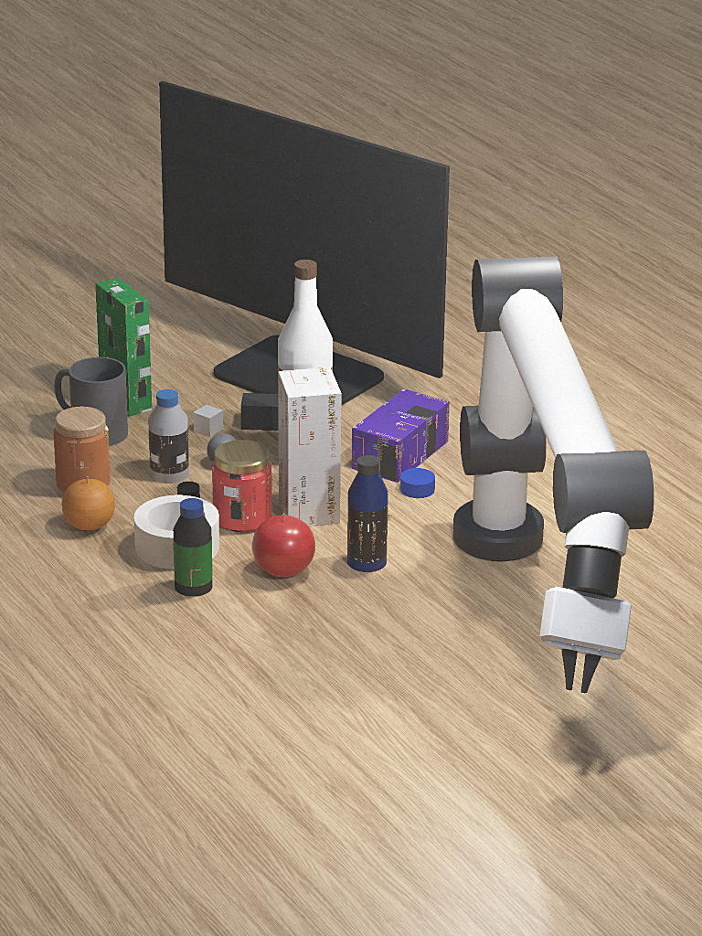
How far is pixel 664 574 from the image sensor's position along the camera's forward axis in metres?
3.21

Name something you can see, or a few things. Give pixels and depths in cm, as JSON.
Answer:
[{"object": "mug", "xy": [98, 392], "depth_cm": 345.4}, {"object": "jar", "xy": [80, 446], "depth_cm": 332.9}]

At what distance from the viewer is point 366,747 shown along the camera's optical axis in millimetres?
2868

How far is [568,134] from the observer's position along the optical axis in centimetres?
457.3

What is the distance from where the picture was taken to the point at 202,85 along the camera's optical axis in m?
4.78

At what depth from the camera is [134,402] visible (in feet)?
11.72

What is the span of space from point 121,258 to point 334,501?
0.93m

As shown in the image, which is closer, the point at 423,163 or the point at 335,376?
the point at 423,163

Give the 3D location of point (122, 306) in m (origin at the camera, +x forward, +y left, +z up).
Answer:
(3.501, 0.327, 0.230)

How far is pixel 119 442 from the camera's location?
3508 mm

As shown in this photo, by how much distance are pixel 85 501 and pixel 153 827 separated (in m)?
0.65

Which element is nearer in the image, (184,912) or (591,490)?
(184,912)

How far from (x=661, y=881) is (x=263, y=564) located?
2.470 feet

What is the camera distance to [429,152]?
4.49 m

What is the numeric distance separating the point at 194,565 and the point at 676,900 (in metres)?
0.82

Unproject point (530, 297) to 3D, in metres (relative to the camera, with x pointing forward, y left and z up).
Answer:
(2.998, -0.220, 0.208)

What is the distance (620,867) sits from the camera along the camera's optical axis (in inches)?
105.41

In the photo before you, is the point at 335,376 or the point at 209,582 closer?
the point at 209,582
